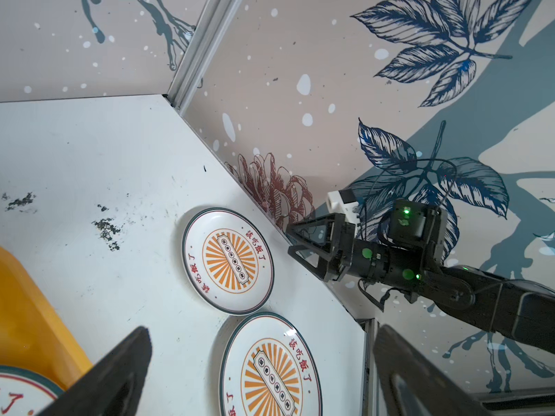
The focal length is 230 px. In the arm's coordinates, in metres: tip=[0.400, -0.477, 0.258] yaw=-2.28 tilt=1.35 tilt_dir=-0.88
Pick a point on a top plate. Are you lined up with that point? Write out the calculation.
Top plate: pixel (229, 266)
Going straight down, the gripper lands at: (113, 414)
Offset right in the picture ≈ 0.102 m
Offset up in the picture ≈ 0.191 m
Picture right, in the arm's axes = (cos(yaw), sin(yaw)) = (cos(-2.28), sin(-2.28)) = (-0.651, -0.759)
Picture up, in the arm's axes = (-sin(yaw), cos(yaw)) = (0.759, -0.651)
Move = offset right × picture right + offset up × picture up = 0.102 × (-0.651, -0.759) + 0.191 × (0.759, -0.651) = (0.079, -0.202) m
New position = tip + move = (0.400, -0.477) + (0.079, -0.202) = (0.479, -0.679) m
Distance to move = √(0.079² + (-0.202)²) = 0.217 m
Lined up (within 0.02 m)? 0.217 ≥ 0.02, so no
